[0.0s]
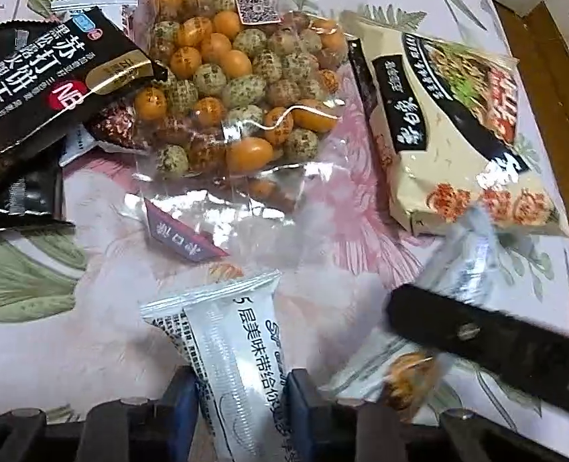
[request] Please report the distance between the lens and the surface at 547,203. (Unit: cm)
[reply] 30.3 cm
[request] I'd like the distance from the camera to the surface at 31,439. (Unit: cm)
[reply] 7.7 cm
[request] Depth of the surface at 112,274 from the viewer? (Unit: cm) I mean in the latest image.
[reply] 21.6 cm
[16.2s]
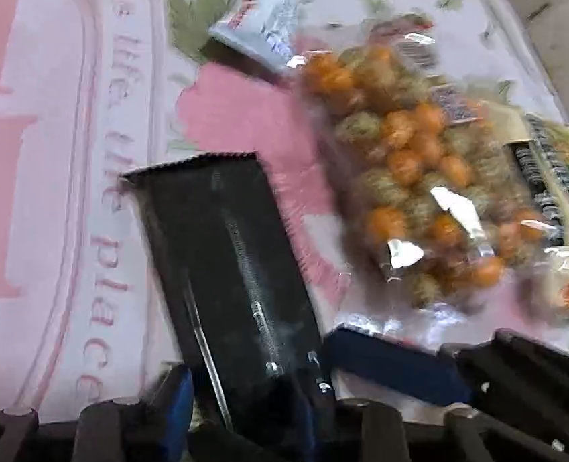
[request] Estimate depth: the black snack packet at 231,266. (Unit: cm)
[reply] 17.6 cm
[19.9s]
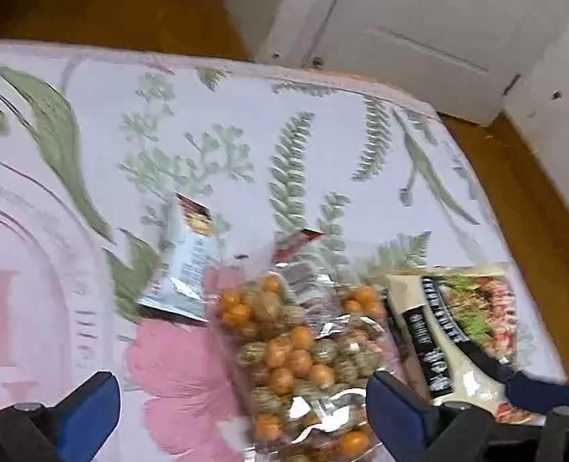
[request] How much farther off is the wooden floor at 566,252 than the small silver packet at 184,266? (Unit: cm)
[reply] 119.4 cm
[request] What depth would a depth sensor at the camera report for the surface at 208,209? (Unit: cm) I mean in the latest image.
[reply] 41.1 cm
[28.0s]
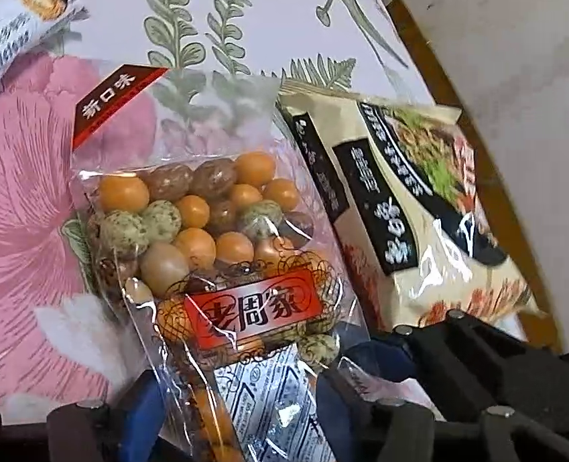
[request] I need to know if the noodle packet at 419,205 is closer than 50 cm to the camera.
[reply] Yep
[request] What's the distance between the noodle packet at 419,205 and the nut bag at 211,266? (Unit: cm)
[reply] 12.6 cm
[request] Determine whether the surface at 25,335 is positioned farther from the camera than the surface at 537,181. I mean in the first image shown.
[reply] Nope
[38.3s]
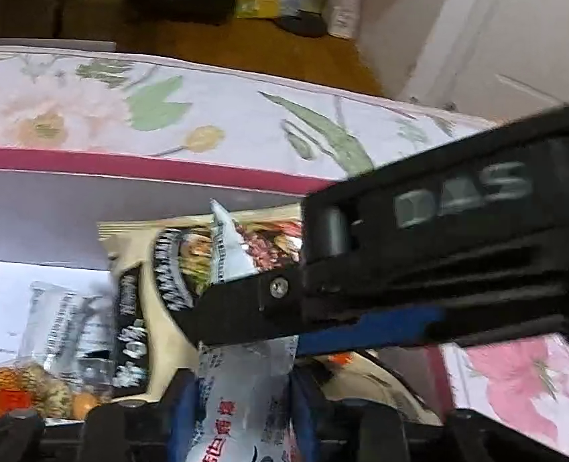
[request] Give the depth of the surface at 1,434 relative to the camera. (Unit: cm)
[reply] 7.8 cm
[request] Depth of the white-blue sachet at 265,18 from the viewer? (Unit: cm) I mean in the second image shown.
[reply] 22.6 cm
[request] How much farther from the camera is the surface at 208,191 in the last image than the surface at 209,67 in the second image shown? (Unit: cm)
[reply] 7.2 cm
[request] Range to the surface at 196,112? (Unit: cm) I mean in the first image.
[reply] 22.3 cm
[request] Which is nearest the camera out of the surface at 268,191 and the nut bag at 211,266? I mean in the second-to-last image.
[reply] The nut bag at 211,266
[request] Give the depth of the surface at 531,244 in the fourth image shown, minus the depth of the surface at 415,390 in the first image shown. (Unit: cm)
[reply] 125.5 cm
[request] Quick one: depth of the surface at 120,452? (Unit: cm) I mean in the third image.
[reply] 26.6 cm
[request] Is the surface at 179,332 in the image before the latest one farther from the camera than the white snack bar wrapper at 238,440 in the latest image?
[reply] Yep
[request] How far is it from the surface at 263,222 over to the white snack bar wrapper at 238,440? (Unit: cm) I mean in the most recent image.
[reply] 15.2 cm
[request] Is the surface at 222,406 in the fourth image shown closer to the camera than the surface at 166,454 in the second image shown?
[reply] Nope
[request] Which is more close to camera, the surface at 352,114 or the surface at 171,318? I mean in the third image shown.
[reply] The surface at 171,318
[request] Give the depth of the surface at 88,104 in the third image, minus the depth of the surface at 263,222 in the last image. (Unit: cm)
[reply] 16.8 cm
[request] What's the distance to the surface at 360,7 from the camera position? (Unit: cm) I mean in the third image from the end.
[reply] 135.0 cm
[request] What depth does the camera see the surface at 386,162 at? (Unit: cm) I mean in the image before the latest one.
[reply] 26.1 cm
